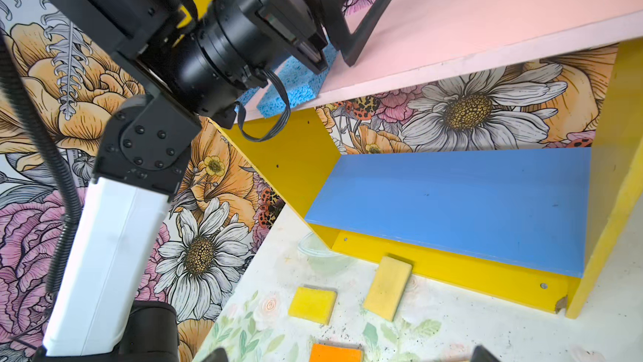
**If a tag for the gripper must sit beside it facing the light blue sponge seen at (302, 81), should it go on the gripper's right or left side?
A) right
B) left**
B

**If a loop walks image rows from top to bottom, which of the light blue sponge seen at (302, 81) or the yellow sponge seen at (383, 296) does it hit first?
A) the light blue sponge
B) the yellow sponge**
A

